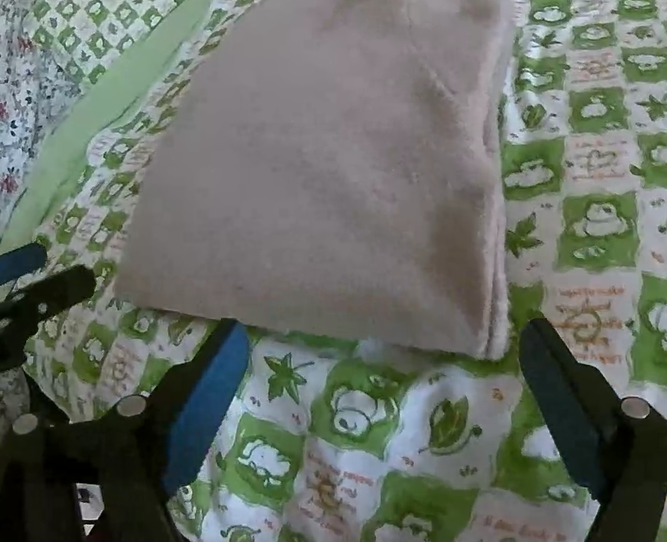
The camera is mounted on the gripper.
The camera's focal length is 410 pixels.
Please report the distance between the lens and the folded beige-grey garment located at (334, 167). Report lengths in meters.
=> 0.194
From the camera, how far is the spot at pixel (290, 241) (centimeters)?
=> 18.8
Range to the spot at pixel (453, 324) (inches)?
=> 5.8
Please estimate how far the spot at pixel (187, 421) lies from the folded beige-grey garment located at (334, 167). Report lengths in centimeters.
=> 14.3
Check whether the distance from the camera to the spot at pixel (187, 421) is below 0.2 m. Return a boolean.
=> True
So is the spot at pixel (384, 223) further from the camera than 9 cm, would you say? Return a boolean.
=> True
